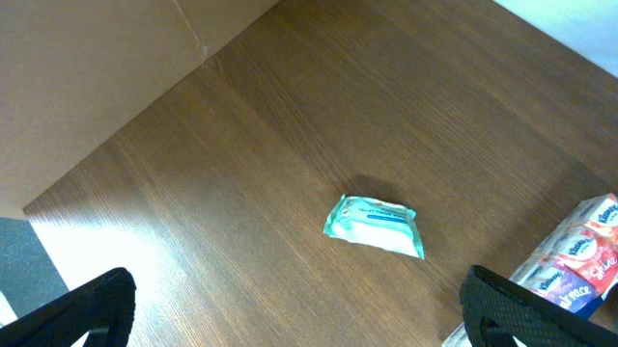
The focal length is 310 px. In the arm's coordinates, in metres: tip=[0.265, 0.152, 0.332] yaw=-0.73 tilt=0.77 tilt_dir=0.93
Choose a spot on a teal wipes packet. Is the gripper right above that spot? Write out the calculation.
Teal wipes packet: at (372, 222)
Where the gripper would land: (331, 277)
Error right in the image ≈ 0.053 m
Error up in the image ≈ 0.066 m
Image right, in the arm's axes = (cos(yaw), sin(yaw)) = (cos(-0.73), sin(-0.73)) = (0.745, -0.667)
Image up, in the arm's axes = (-sin(yaw), cos(yaw)) = (0.667, 0.745)
Move = error right × image right + error up × image up = 0.053 × (0.745, -0.667) + 0.066 × (0.667, 0.745) = (0.084, 0.014) m
Target = tip + move = (0.265, 0.152) + (0.084, 0.014) = (0.349, 0.166) m
Distance to move = √(0.084² + 0.014²) = 0.085 m
Lined up (within 0.02 m)? 0.085 ≥ 0.02, so no
